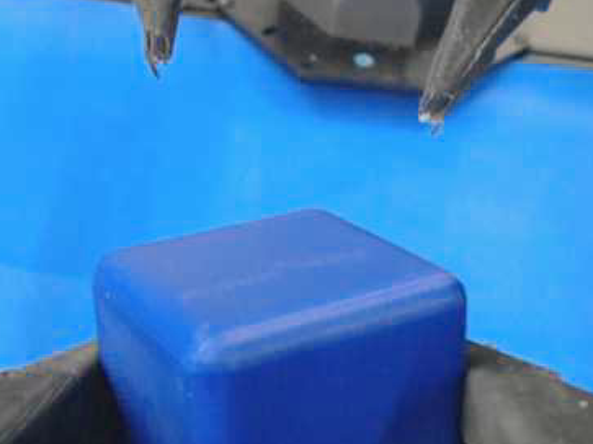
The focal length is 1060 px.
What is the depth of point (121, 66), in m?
0.63
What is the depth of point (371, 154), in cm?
60.5
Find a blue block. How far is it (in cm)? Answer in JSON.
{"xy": [280, 397], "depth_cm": 12.4}
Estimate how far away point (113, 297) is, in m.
0.14
